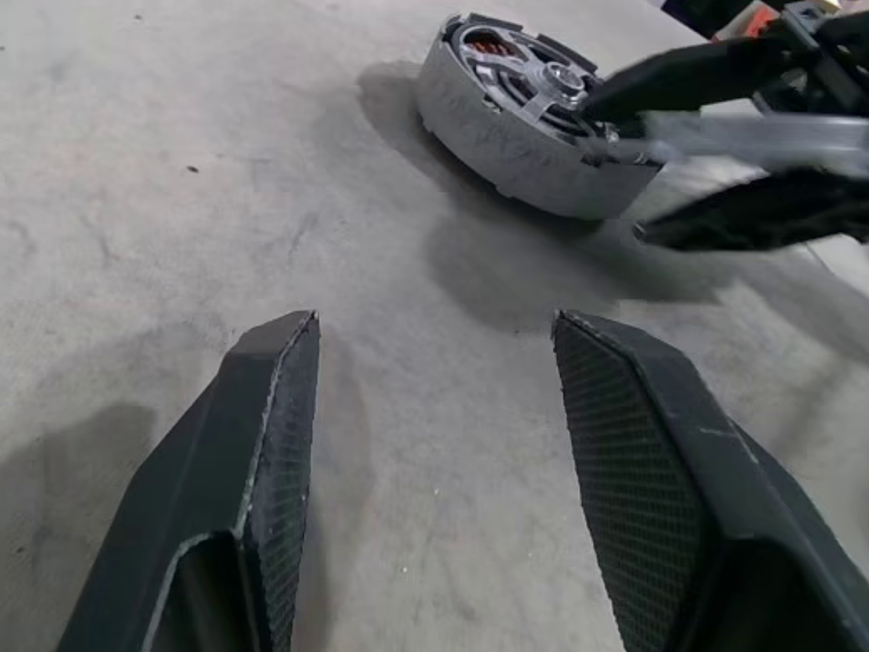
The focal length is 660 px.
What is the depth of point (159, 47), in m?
0.200
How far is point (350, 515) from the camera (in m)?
0.118
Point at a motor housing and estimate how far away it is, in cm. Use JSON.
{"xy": [513, 122], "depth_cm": 20.1}
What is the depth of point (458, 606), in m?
0.115
